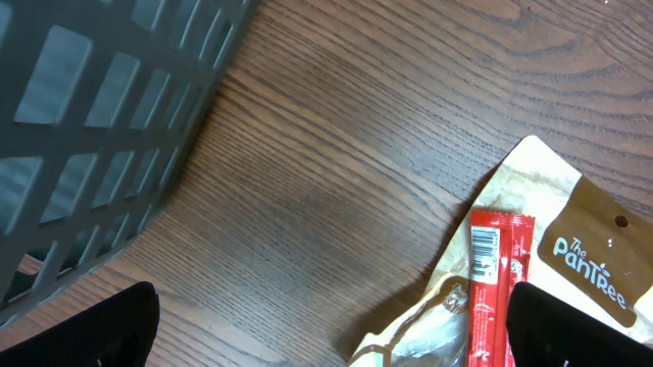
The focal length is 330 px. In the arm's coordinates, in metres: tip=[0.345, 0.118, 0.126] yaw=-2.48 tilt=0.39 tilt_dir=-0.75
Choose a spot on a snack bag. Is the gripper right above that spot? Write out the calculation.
Snack bag: at (590, 263)
Going straight down, the gripper lands at: (339, 220)
Error right in the picture ~ 0.151 m
Error up in the picture ~ -0.020 m
Picture right, in the arm's axes = (cos(yaw), sin(yaw)) = (cos(-2.48), sin(-2.48)) = (-0.789, -0.614)
Picture up, in the arm's axes = (-sin(yaw), cos(yaw)) = (0.614, -0.789)
Move = error right * picture right + error up * picture up = 0.151 * (-0.789, -0.614) + (-0.020) * (0.614, -0.789) = (-0.131, -0.077) m
Target = tip + move = (0.345, 0.118) + (-0.131, -0.077) = (0.214, 0.041) m
Length of the move = sqrt((-0.131)**2 + (-0.077)**2) = 0.152 m
Lined up (within 0.02 m)? 0.152 >= 0.02, so no
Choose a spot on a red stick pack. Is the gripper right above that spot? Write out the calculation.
Red stick pack: at (502, 230)
Going straight down, the gripper lands at: (339, 220)
Error right in the picture ~ 0.096 m
Error up in the picture ~ 0.000 m
Picture right, in the arm's axes = (cos(yaw), sin(yaw)) = (cos(-2.48), sin(-2.48)) = (-0.789, -0.614)
Picture up, in the arm's axes = (-sin(yaw), cos(yaw)) = (0.614, -0.789)
Move = error right * picture right + error up * picture up = 0.096 * (-0.789, -0.614) + 0.000 * (0.614, -0.789) = (-0.076, -0.059) m
Target = tip + move = (0.345, 0.118) + (-0.076, -0.059) = (0.269, 0.059) m
Length of the move = sqrt((-0.076)**2 + (-0.059)**2) = 0.096 m
Lined up (within 0.02 m)? 0.096 >= 0.02, so no
